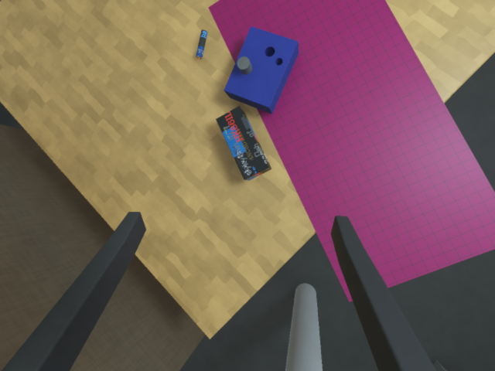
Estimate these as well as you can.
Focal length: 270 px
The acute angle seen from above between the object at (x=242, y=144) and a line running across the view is 64°.
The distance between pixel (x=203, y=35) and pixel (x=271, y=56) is 13 cm.
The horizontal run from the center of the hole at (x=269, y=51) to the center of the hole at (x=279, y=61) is 2 cm.
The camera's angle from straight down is 13°.
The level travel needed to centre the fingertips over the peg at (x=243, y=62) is 20 cm.
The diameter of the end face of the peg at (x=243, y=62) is 2 cm.
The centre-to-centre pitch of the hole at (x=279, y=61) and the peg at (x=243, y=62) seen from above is 5 cm.
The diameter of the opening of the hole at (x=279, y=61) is 1 cm.
